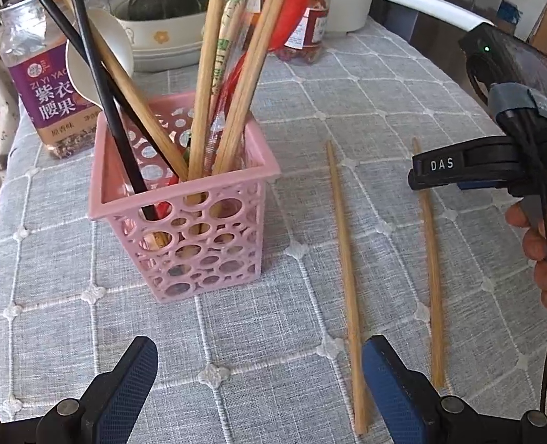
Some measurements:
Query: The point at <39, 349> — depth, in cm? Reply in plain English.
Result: The point at <39, 349> sits about 16.2 centimeters away.
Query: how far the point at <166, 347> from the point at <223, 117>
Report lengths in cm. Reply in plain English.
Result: About 13.6 centimeters.
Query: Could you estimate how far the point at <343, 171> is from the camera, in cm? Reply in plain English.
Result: About 27.0 centimeters from the camera.
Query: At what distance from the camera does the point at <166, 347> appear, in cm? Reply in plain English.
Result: Approximately 17.6 centimeters.
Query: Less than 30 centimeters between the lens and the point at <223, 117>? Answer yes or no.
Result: Yes
